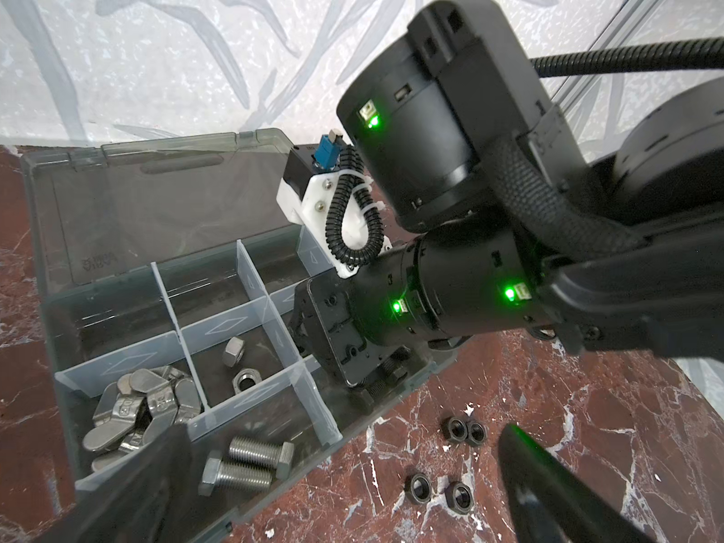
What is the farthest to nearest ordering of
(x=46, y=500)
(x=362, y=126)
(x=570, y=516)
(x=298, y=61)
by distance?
1. (x=298, y=61)
2. (x=46, y=500)
3. (x=362, y=126)
4. (x=570, y=516)

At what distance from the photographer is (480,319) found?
0.456ft

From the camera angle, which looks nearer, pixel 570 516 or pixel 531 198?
pixel 570 516

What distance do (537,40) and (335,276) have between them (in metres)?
0.584

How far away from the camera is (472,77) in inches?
3.98

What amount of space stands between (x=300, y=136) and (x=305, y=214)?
1.135 ft

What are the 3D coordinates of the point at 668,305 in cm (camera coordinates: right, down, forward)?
(7.6, 0.8, 8.0)

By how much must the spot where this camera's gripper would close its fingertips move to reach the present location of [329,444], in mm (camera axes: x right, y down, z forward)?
(-21, 78, 148)

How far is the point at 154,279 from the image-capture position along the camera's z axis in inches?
10.29

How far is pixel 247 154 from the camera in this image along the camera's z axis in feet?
1.412

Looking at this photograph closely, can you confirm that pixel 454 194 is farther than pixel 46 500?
No

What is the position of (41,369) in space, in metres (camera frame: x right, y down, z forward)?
(-0.254, 0.072, 0.230)

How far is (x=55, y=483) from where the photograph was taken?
200 mm

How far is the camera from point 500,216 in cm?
12.8

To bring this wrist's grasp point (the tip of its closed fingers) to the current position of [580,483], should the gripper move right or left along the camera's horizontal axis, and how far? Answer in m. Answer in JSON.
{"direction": "right", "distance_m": 0.055}

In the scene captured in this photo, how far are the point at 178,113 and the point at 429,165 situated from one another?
423mm

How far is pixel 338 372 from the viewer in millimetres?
179

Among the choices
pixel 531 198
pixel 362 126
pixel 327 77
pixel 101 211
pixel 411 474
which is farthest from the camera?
pixel 327 77

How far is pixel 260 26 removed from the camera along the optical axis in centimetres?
36.3

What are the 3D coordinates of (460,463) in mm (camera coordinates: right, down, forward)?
(95, 174, 301)

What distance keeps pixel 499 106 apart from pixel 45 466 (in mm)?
336

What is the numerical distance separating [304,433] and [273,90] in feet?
1.349

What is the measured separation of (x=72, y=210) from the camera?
30.3 cm

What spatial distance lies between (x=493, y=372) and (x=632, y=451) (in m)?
0.186

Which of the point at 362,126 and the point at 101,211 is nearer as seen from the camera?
the point at 362,126

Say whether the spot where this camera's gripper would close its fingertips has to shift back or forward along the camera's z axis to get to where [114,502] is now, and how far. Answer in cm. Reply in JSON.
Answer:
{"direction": "back", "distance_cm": 3.1}

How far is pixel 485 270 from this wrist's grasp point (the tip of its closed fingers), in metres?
0.082
